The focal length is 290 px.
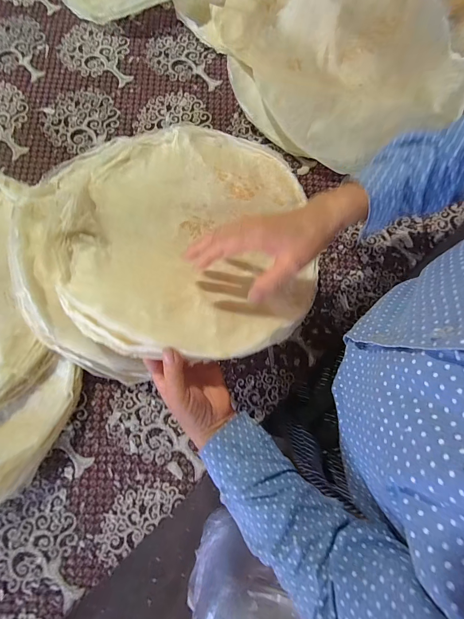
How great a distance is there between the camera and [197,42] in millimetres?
487

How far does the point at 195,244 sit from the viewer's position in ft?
1.096

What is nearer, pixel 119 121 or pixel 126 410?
pixel 126 410

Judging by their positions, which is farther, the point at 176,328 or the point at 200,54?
the point at 200,54

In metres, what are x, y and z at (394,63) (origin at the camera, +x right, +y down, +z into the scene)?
(0.259, -0.396, 0.474)

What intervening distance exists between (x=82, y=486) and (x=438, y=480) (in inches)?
15.43

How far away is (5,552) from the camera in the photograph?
0.356 m

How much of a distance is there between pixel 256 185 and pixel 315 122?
143 mm

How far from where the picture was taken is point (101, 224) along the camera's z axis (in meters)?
0.395

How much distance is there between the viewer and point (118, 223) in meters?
0.408

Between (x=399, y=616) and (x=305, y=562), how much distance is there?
4.22 inches

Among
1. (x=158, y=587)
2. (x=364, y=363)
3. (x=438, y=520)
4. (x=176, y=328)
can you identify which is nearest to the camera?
(x=438, y=520)

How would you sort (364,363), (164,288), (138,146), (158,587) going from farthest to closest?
(158,587)
(138,146)
(164,288)
(364,363)

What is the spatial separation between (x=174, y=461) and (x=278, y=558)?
0.543 ft

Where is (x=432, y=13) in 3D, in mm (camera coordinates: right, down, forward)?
(324, -483, 482)

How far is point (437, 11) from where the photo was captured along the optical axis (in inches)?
19.01

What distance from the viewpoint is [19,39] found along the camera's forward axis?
0.473 metres

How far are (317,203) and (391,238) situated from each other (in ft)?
0.710

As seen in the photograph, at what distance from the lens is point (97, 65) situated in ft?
1.556

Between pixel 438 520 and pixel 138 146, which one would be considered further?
pixel 138 146

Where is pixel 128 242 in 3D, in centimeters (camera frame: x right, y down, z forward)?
(-14.6, -9.4, 40.1)

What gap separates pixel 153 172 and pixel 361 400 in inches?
15.82

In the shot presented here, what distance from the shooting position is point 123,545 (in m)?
0.367
